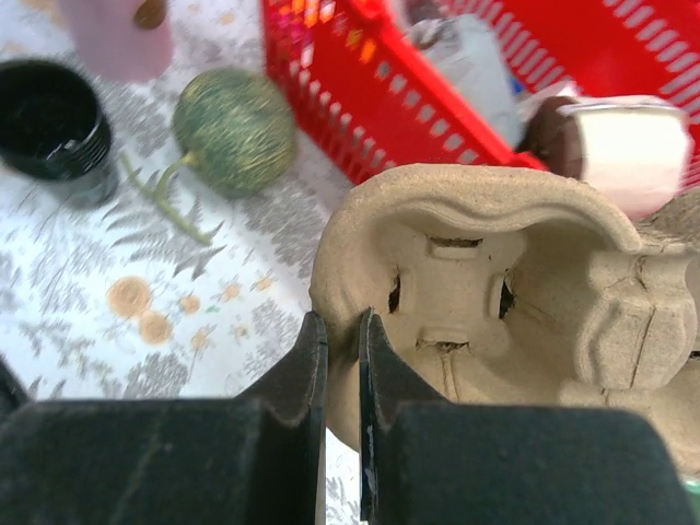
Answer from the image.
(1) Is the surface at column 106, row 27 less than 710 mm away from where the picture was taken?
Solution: Yes
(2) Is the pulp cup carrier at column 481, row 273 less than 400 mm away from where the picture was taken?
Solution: Yes
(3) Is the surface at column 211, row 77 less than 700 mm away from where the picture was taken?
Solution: Yes
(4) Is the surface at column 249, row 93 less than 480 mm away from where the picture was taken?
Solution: Yes
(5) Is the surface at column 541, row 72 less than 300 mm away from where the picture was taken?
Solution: No
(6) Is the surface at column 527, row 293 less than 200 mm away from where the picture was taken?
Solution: Yes
